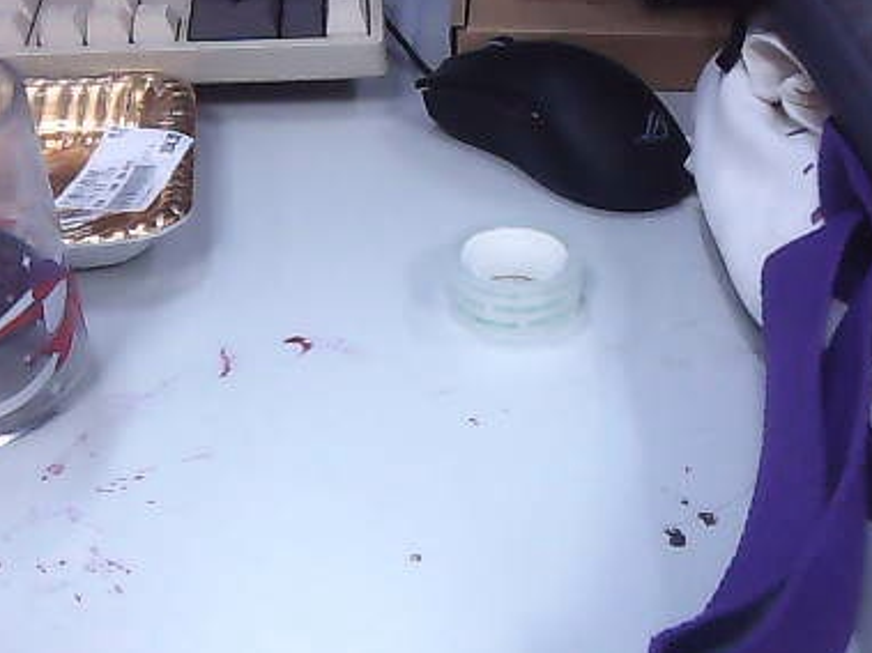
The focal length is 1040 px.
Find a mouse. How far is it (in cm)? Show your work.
Pixel: (562, 118)
Endpoints: (531, 178), (599, 53)
Size in pixels = sqrt((599 - 531)**2 + (178 - 53)**2) = 142 px
Real size ~ 5.7 cm
Depth = focal length * real size / size in pixels = 1040 * 5.7 / 142 = 41.7 cm
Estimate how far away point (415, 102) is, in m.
0.480
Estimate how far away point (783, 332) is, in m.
0.281
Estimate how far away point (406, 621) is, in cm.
25.7
